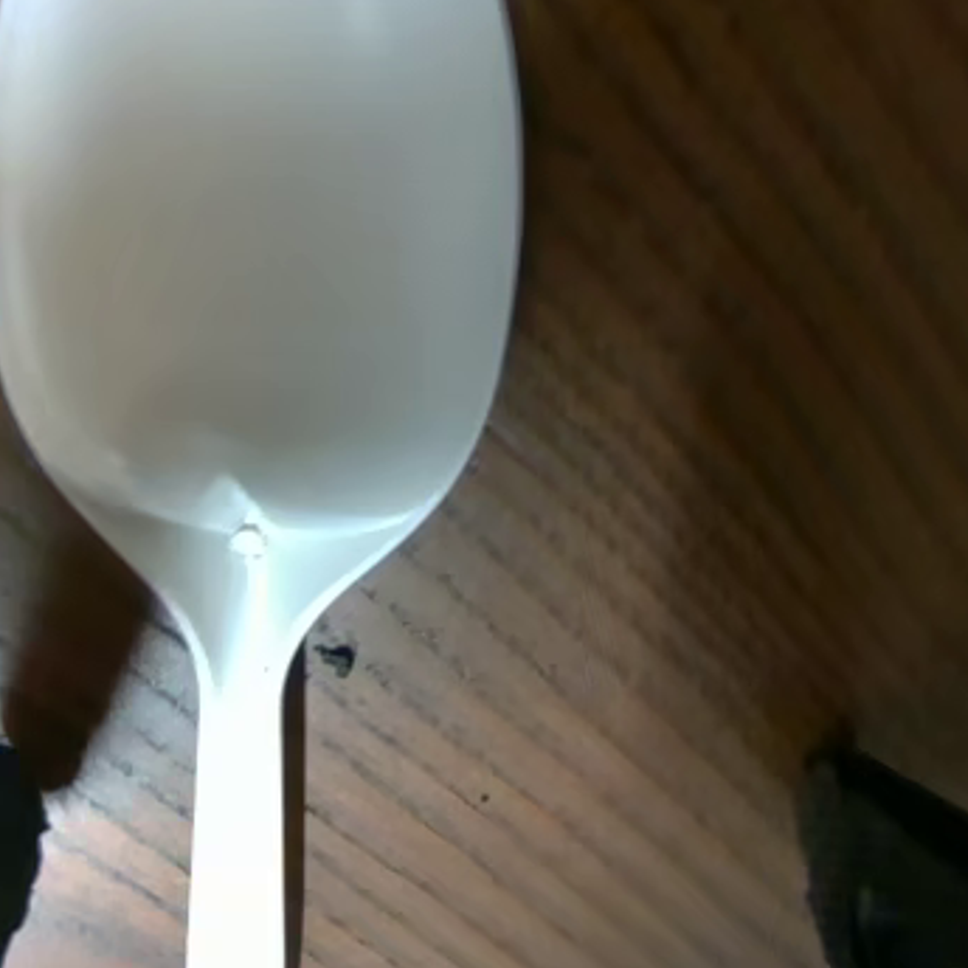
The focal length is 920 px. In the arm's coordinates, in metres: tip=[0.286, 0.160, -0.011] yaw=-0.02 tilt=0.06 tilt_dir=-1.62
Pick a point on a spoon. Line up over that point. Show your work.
Spoon: at (254, 119)
Going straight down, the gripper lands at: (401, 786)
Gap right in the picture ~ -0.010 m
Gap up in the picture ~ 0.067 m
Picture right, in the arm's axes = (cos(yaw), sin(yaw)) = (cos(-0.02), sin(-0.02)) = (1.000, -0.020)
Picture up, in the arm's axes = (-sin(yaw), cos(yaw)) = (0.020, 1.000)
Move = gap right * picture right + gap up * picture up = -0.010 * (1.000, -0.020) + 0.067 * (0.020, 1.000) = (-0.009, 0.067) m
New position = tip + move = (0.286, 0.160) + (-0.009, 0.067) = (0.277, 0.227) m
Distance to move = sqrt((-0.009)**2 + 0.067**2) = 0.068 m
Already lined up (within 0.02 m)? 0.068 >= 0.02, so no
